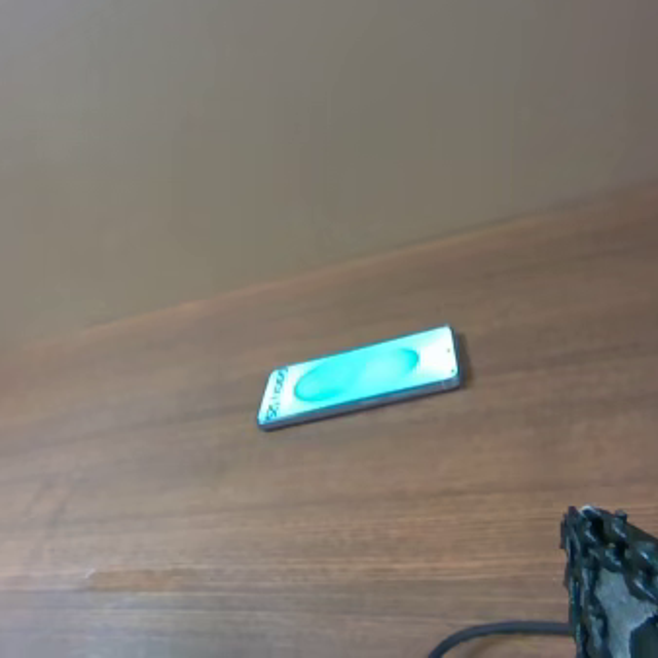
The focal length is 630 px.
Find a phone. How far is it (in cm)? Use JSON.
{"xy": [400, 368], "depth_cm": 43.7}
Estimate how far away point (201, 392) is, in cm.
53.4
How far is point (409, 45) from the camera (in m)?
0.533
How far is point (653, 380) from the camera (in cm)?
34.3
